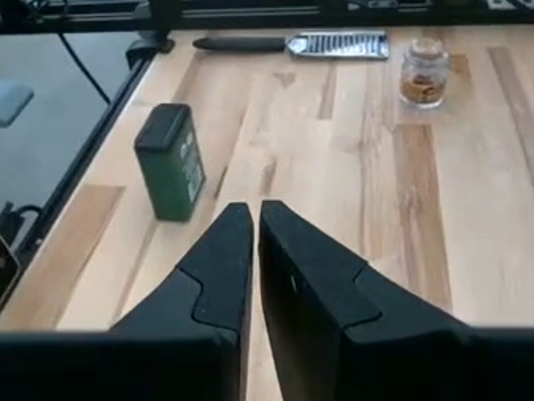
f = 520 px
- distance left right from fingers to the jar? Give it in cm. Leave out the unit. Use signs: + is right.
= 18.8
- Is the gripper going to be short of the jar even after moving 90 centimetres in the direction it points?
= no
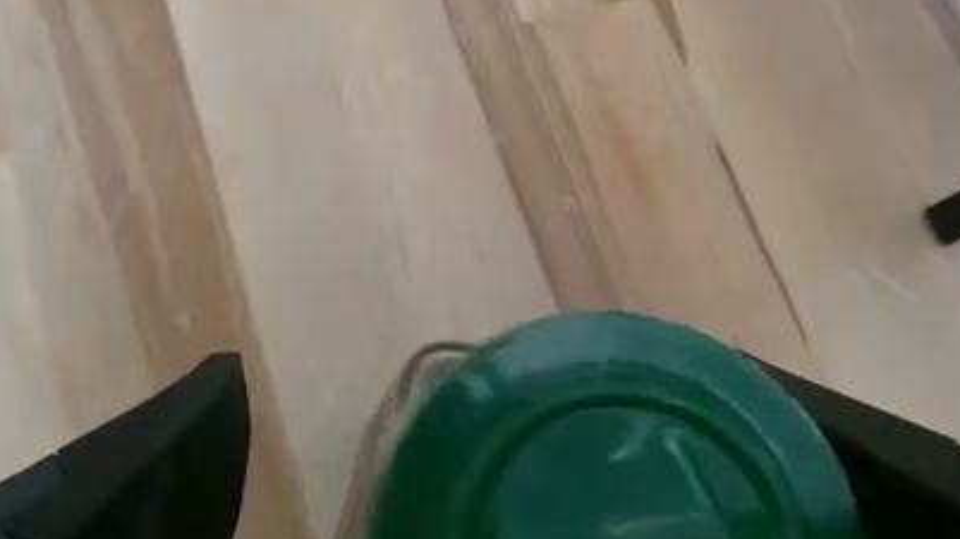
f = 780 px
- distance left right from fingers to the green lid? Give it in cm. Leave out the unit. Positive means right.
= 0.7
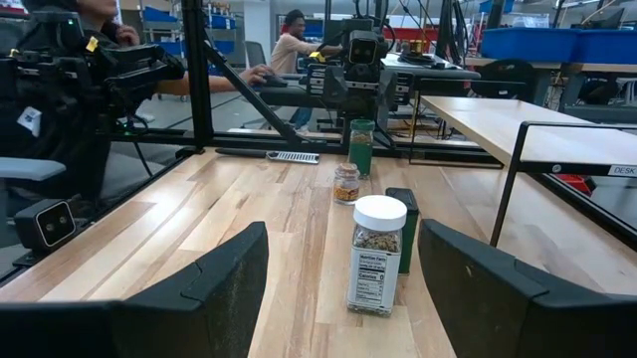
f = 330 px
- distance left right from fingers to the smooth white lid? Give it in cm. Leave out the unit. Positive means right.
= 4.2
